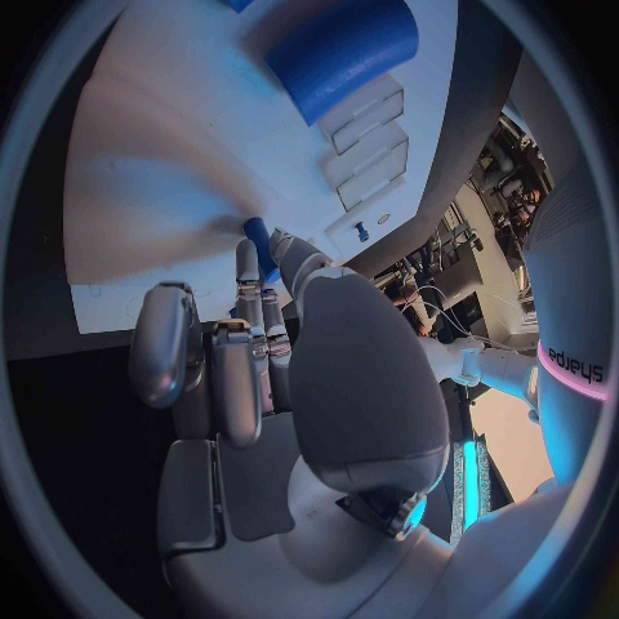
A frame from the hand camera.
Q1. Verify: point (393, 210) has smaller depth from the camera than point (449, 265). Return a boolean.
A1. True

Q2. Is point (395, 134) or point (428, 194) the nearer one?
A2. Point (395, 134)

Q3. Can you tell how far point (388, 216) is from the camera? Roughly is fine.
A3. ~23 centimeters

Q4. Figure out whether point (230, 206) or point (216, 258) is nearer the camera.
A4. Point (230, 206)

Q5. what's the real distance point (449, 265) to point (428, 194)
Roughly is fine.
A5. ~135 centimeters

